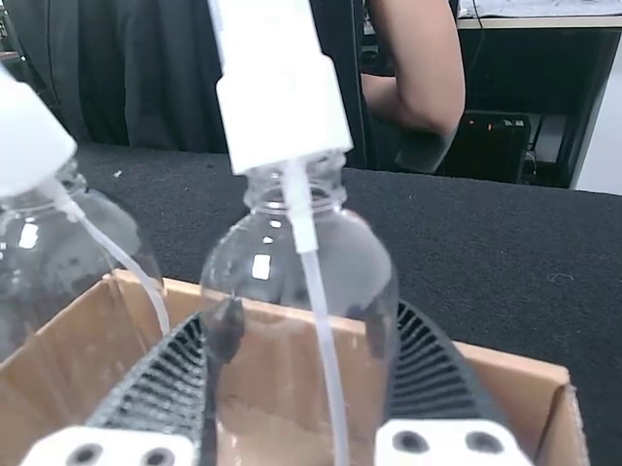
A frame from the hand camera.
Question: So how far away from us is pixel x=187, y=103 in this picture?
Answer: 0.375 m.

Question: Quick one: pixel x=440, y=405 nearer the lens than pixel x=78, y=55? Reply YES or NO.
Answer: YES.

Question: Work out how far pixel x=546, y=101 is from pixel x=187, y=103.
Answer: 1.287 m.

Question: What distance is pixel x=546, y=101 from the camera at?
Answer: 1.326 m.

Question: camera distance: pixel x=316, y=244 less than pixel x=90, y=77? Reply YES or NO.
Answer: YES.

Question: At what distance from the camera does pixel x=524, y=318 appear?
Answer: 0.191 m.

